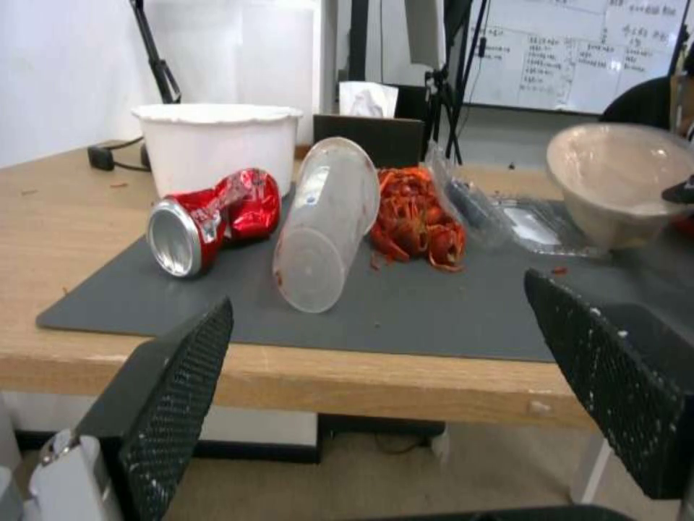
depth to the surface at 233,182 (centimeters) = 35.2
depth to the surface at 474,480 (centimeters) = 113.4
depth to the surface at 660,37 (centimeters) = 232.1
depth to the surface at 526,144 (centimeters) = 268.6
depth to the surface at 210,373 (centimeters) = 9.9
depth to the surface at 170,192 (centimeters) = 45.6
